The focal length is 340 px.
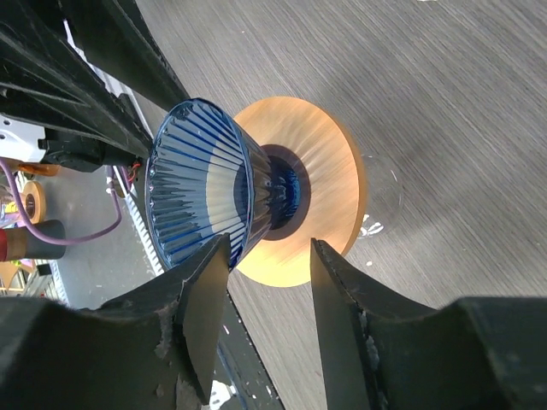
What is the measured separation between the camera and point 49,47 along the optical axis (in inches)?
5.27

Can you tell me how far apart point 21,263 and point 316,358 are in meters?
0.915

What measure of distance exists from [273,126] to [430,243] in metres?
0.179

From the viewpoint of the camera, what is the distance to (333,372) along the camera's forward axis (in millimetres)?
89

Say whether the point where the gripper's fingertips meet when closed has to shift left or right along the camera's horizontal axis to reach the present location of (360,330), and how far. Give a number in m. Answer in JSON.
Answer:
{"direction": "right", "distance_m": 0.019}

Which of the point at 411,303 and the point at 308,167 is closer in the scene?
the point at 411,303

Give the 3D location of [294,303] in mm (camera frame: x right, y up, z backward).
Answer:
(22, -112, -379)

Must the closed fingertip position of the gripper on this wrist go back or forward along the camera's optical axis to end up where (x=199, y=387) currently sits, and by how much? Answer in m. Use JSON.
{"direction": "back", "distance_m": 0.058}

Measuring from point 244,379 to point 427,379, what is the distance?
0.439 m

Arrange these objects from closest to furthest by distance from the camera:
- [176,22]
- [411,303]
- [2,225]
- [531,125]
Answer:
[411,303] → [531,125] → [176,22] → [2,225]

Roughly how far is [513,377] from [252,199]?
0.119 meters

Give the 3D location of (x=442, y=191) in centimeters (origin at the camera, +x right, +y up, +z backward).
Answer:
(14.3, 1.1, -28.3)

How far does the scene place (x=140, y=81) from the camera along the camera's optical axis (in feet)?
0.594

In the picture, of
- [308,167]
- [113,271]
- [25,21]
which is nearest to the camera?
[25,21]

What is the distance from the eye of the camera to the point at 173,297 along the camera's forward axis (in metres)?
0.080

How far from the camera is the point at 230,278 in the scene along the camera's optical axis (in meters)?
0.438

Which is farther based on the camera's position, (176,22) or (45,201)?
(45,201)

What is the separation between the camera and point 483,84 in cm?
26.3

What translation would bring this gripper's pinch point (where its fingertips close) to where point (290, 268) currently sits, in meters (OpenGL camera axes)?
(0.012, -0.021, -0.054)

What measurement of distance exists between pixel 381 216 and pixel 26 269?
0.972 metres

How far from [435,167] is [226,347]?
0.341 meters

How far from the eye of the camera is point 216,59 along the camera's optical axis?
0.441 metres

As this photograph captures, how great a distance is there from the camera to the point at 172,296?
8.0 centimetres

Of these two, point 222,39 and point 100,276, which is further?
point 100,276

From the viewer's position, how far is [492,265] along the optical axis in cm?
26.3

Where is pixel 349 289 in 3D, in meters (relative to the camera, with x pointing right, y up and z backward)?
(0.019, -0.022, -0.087)

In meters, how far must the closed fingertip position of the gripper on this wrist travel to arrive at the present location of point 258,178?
0.030
